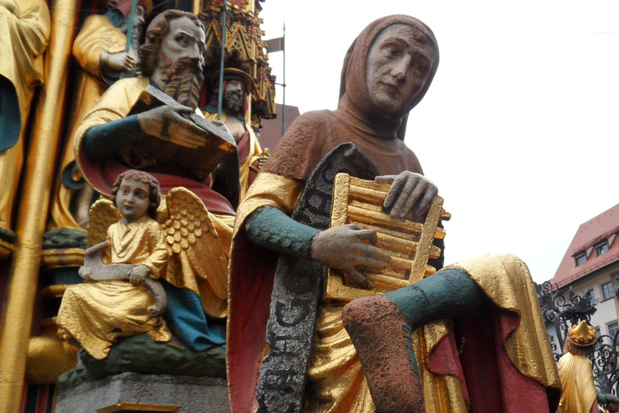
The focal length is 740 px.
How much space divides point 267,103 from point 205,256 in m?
4.92

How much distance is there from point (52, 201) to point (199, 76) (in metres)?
1.27

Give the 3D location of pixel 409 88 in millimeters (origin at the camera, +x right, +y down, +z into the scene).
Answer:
(344, -405, 2551)

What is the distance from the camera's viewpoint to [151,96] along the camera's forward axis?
431 centimetres

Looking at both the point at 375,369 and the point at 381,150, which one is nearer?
the point at 375,369

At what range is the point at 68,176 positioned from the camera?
16.5ft

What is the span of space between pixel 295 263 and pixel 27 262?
9.26ft

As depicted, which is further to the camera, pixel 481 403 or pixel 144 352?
pixel 144 352

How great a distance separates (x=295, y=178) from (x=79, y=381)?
1617mm

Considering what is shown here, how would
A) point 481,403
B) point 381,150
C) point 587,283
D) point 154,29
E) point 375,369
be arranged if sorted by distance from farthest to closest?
1. point 587,283
2. point 154,29
3. point 381,150
4. point 481,403
5. point 375,369

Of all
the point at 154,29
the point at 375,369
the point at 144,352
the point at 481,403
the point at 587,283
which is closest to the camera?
the point at 375,369

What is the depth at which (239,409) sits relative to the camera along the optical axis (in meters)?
2.29

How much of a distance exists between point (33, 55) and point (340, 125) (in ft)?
11.2

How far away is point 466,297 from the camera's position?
205cm

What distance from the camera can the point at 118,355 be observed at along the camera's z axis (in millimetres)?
3201

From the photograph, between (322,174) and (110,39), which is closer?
(322,174)

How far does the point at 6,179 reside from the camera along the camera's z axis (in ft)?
15.6

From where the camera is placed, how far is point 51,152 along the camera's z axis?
5055 millimetres

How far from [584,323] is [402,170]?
6.62 m

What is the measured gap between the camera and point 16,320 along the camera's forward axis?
4402 mm

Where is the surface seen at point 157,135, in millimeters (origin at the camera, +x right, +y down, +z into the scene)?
(-846, -393, 4141)

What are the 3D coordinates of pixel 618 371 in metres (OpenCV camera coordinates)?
(4.49, 2.39, 10.80)

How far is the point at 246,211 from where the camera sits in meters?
2.35
